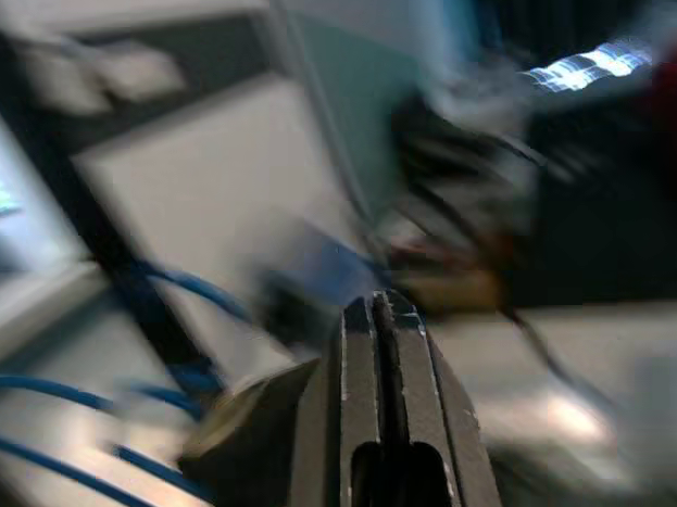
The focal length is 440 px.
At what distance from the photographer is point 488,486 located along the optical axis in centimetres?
6.5

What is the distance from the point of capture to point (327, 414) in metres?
0.072

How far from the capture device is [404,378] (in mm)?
76

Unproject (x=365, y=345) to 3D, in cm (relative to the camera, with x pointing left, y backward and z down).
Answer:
(-0.5, -8.4, 1.7)

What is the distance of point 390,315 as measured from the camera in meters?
0.093

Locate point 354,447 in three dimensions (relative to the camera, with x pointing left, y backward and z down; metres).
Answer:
(-0.002, -0.067, 0.029)

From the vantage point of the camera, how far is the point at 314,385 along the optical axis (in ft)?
0.260

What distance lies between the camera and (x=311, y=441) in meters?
0.070

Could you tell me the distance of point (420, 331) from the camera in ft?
0.287

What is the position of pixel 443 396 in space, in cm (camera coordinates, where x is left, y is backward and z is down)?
(-1.8, -7.4, 2.4)

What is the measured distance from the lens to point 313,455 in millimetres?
69

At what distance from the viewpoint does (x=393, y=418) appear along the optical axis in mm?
71
